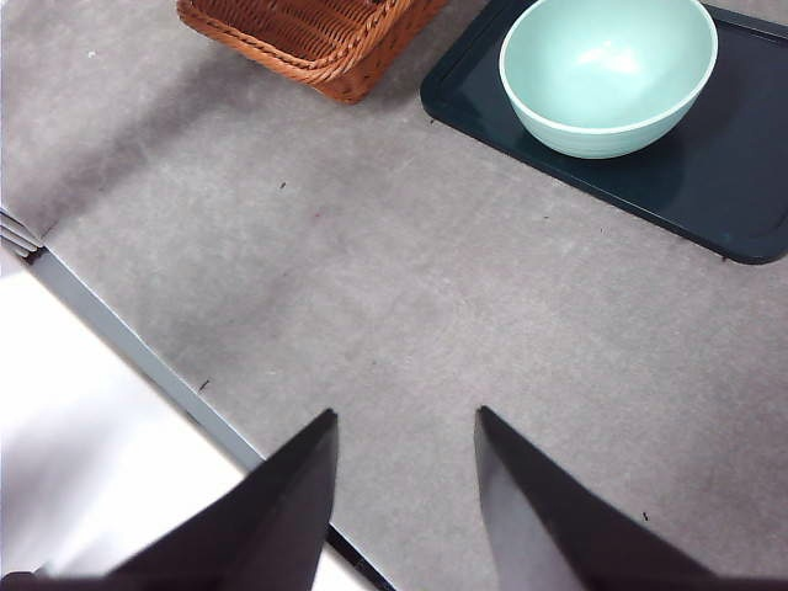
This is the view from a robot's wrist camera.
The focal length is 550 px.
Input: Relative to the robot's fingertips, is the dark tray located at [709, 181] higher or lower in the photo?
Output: higher
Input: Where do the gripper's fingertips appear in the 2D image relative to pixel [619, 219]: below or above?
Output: below
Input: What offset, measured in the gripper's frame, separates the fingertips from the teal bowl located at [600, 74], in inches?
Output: 5 to the right, 3 up, 12 forward
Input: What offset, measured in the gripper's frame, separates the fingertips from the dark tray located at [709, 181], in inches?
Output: 7 to the right, 1 up, 9 forward
